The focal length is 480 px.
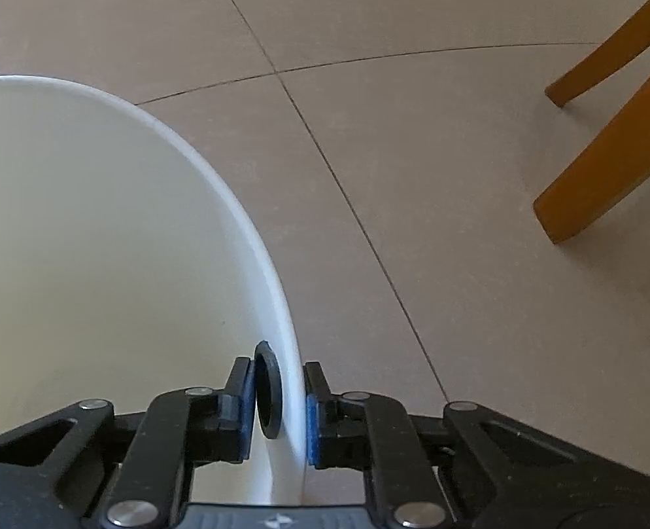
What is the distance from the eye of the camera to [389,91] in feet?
1.805

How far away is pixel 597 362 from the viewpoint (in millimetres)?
458

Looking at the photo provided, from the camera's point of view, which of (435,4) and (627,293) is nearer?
(627,293)

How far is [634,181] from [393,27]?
38.5 centimetres

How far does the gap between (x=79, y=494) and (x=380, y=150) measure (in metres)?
0.480

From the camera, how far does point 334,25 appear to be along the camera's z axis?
58.7cm

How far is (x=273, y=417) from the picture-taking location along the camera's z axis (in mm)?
105

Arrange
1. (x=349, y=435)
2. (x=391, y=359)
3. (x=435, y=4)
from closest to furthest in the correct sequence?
(x=349, y=435) < (x=391, y=359) < (x=435, y=4)

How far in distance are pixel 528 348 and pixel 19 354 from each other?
430 millimetres

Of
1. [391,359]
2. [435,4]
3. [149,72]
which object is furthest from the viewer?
[435,4]

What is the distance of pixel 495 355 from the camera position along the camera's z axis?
1.430 feet

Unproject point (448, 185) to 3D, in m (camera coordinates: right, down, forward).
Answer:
(0.133, -0.084, 0.507)

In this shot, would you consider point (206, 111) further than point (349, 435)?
Yes

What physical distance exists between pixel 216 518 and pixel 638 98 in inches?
17.98

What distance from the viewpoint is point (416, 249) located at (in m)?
0.464

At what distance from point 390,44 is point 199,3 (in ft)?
0.848

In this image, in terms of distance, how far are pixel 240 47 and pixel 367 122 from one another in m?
0.180

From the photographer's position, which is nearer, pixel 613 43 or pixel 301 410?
pixel 301 410

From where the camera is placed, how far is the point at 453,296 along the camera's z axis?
451 mm

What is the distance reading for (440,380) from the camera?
41.5 centimetres

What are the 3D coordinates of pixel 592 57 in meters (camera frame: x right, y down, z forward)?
(0.363, -0.271, 0.532)

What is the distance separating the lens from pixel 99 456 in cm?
7.5

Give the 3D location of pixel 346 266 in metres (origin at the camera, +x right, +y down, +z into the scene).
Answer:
(0.019, 0.002, 0.442)
